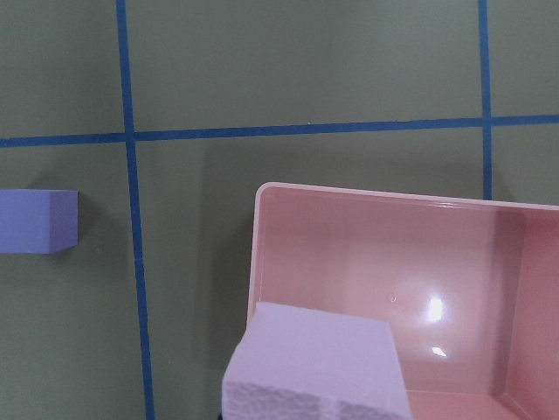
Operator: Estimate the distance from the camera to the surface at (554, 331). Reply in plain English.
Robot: Relative to the camera, the surface at (554, 331) sits at a depth of 16.5 inches.
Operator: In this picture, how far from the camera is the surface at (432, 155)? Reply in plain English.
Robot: In this image, the depth of the surface at (432, 155) is roughly 18.2 inches.
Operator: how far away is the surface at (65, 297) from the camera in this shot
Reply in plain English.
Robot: The z-distance from the camera to the surface at (65, 297) is 18.2 inches.
